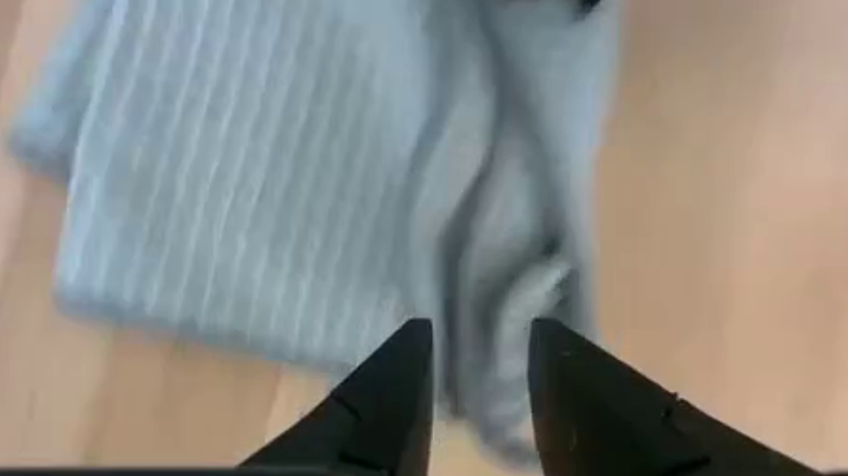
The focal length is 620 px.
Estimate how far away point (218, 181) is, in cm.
18.2
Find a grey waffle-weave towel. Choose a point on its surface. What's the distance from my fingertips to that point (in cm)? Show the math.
Where the fingertips would meet: at (480, 360), depth ≈ 11.0 cm
Grey waffle-weave towel: at (317, 105), depth ≈ 18.8 cm
Ahead = object depth - fingertip depth = 18.8 - 11.0 = 7.8 cm
Right of the fingertips ≈ -4.2 cm
Down from the fingertips ≈ -6.4 cm
Distance = √(ahead² + right² + down²) = √(7.8² + (-4.2)² + (-6.4)²) = 10.9 cm
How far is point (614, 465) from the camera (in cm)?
7.0
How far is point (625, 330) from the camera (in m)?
0.20
